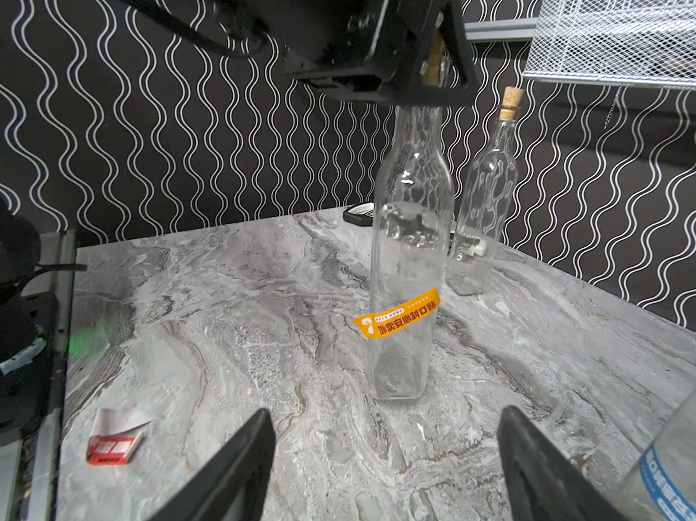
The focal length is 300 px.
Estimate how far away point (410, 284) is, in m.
0.226
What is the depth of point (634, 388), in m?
0.352
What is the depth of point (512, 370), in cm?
35.3
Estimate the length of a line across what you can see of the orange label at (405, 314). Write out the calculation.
Real size ≈ 7.3 cm
Edges: (361, 332), (440, 301)
Apparent size = √((440 - 361)² + (332 - 301)²) = 85 px
